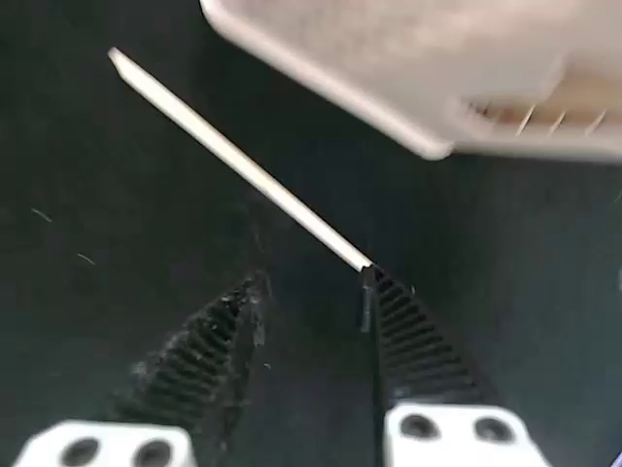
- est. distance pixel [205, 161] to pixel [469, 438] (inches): 5.8
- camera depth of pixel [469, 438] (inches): 2.9
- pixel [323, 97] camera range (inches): 7.8
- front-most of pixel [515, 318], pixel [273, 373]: pixel [273, 373]
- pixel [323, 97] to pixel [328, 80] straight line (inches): 0.3
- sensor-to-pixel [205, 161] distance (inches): 7.4
